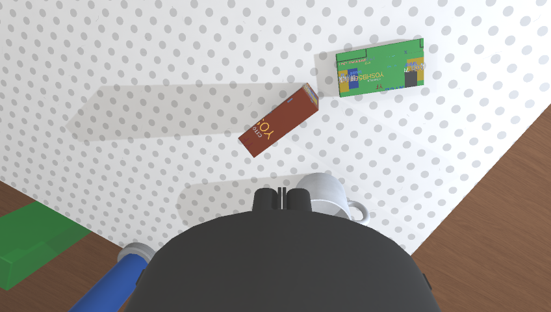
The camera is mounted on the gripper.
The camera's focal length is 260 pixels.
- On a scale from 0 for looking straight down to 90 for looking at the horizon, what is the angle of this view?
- 20 degrees
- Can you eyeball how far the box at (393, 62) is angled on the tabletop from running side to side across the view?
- 9 degrees
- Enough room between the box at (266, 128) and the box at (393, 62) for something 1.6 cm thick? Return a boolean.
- True
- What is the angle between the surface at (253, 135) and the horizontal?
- 0 degrees
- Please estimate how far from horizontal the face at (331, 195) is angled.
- 89 degrees
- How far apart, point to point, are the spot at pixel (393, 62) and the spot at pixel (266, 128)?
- 22.1 cm
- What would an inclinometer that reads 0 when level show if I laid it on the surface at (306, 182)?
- 89 degrees
